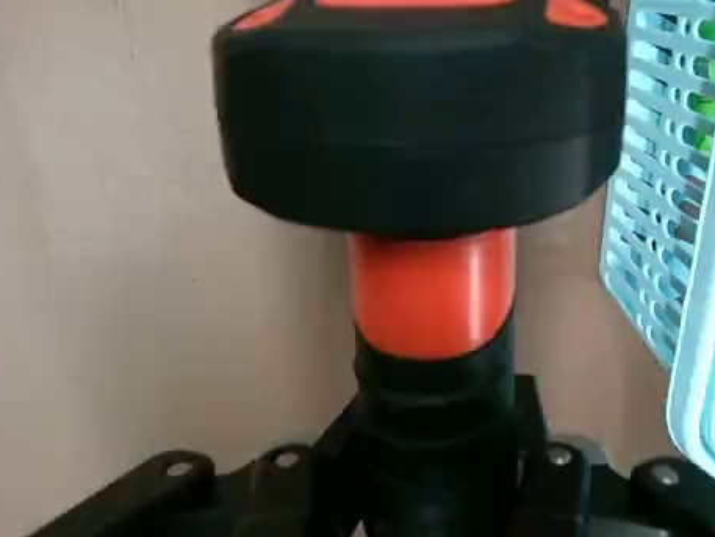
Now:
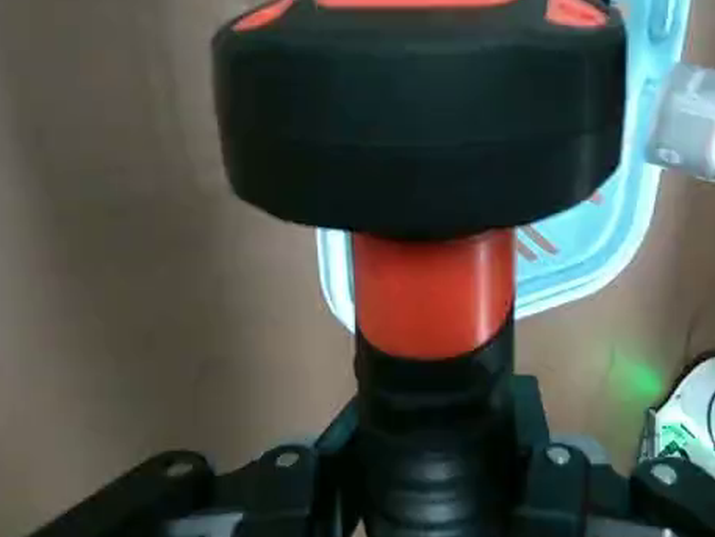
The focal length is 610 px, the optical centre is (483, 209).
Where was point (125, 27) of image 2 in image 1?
hidden
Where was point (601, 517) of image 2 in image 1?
on the gripper
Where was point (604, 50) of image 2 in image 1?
on the gripper
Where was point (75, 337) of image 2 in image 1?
hidden
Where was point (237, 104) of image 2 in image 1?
on the gripper
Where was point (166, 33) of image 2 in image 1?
hidden
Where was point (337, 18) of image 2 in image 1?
on the gripper
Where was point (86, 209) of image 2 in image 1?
hidden
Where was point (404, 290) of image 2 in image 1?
moved
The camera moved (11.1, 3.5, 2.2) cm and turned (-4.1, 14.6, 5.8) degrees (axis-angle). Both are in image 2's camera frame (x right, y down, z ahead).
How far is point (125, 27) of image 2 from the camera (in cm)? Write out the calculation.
Match in image 1: hidden, so can't triangulate
Estimated depth ≈ 37.7 cm
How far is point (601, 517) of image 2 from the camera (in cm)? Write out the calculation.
Match in image 1: it moves with the camera, so can't triangulate
Estimated depth ≈ 9.8 cm
